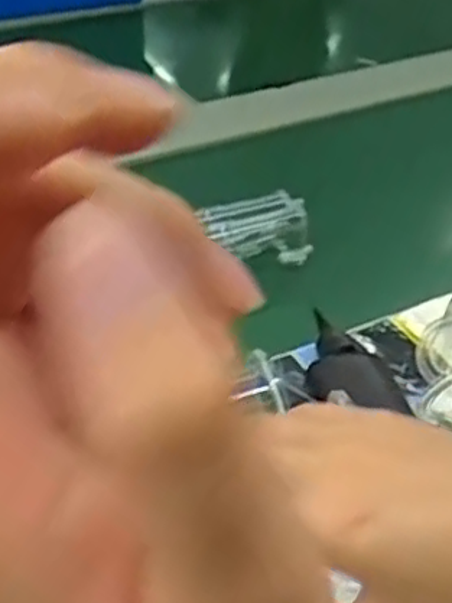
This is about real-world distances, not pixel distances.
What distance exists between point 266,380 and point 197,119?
582 millimetres

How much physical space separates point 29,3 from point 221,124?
1.073ft

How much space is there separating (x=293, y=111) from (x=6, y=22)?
407 mm

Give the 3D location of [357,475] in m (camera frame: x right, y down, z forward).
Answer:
(0.049, 0.065, 0.309)

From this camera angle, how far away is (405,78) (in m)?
0.976

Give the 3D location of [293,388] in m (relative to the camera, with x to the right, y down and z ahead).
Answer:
(0.047, 0.061, 0.577)

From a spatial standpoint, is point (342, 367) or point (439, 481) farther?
point (342, 367)

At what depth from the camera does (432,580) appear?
0.297 meters

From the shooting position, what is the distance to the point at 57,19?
110.6cm

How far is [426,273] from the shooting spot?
5.092 ft

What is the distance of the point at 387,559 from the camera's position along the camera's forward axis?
0.977ft

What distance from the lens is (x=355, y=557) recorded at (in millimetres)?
299

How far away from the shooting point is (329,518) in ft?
0.987

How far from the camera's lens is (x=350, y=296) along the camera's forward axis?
1539 mm

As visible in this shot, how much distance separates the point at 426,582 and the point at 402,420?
2.62 inches

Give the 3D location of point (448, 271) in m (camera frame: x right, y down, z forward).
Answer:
(0.418, -0.055, 1.560)

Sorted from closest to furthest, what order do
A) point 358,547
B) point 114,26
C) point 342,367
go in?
point 358,547 < point 342,367 < point 114,26

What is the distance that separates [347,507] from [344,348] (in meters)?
0.277

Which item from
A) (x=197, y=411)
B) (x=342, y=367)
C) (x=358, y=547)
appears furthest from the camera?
(x=342, y=367)

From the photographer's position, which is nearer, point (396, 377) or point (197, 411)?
point (197, 411)

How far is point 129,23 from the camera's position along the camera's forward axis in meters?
1.167

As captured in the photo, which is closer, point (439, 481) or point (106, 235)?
point (106, 235)

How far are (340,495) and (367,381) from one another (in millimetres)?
271
